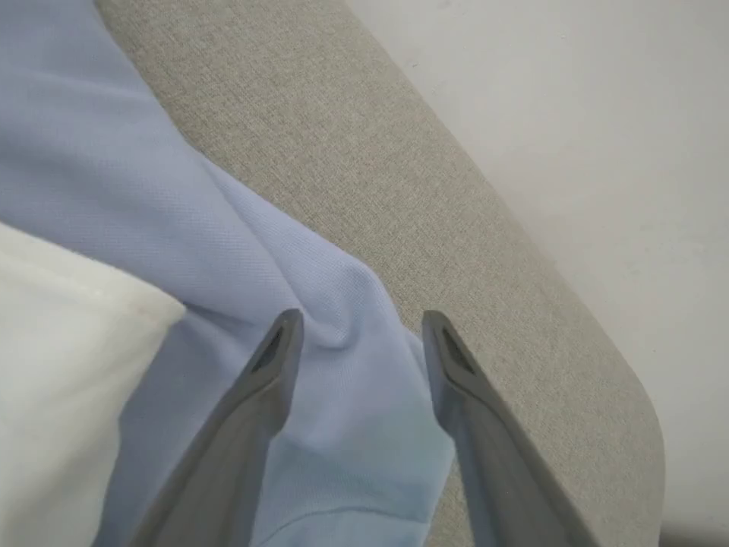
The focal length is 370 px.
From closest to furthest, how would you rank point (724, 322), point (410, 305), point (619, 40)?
point (410, 305)
point (619, 40)
point (724, 322)

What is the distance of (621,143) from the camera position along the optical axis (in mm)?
335

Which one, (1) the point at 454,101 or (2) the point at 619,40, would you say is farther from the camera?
(1) the point at 454,101

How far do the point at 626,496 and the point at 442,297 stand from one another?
175 mm

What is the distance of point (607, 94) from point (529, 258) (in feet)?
0.597

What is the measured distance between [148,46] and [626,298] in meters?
0.480

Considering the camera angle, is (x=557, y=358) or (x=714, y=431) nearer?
(x=557, y=358)

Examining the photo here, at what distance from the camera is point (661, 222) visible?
1.150ft

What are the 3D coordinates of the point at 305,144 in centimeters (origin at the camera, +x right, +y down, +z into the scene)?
(-3.0, -6.5, 19.5)

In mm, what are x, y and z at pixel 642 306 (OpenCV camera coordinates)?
(312, 37, 408)

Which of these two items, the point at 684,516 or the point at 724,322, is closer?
the point at 724,322

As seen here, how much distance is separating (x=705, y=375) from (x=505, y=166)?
0.335 metres

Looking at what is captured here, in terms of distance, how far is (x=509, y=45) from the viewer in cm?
34.4

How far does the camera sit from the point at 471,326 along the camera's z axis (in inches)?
7.91

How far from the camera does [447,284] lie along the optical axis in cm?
20.4

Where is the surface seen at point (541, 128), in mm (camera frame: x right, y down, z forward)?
(172, -141, 368)

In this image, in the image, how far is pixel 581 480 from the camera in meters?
0.200

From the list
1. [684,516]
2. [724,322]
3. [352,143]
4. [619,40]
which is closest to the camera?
[352,143]

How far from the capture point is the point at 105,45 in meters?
0.157

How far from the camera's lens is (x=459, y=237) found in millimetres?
226

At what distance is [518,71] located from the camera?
35.2 centimetres

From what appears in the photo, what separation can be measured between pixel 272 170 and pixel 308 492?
0.140 meters

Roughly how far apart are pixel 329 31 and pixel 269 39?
0.170 ft
